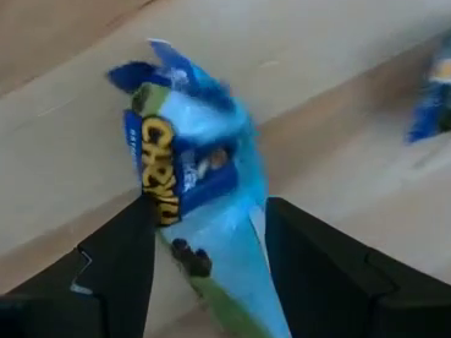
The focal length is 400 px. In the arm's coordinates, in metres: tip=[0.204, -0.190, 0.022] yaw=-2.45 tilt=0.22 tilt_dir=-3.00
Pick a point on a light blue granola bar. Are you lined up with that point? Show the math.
Light blue granola bar: pixel (196, 165)
Going straight down, the gripper lands at: (208, 207)
Offset right in the image ≈ -0.004 m
Offset up in the image ≈ 0.014 m
Image right, in the arm's axes = (cos(yaw), sin(yaw)) = (cos(-2.45), sin(-2.45)) = (-0.770, -0.638)
Image up, in the arm's axes = (-sin(yaw), cos(yaw)) = (0.638, -0.770)
Move = offset right * image right + offset up * image up = -0.004 * (-0.770, -0.638) + 0.014 * (0.638, -0.770) = (0.012, -0.008) m
Target = tip + move = (0.204, -0.190) + (0.012, -0.008) = (0.216, -0.198) m
Length of the move = sqrt(0.012^2 + (-0.008)^2) = 0.014 m
Lined up (within 0.02 m)? 0.014 < 0.02, so yes
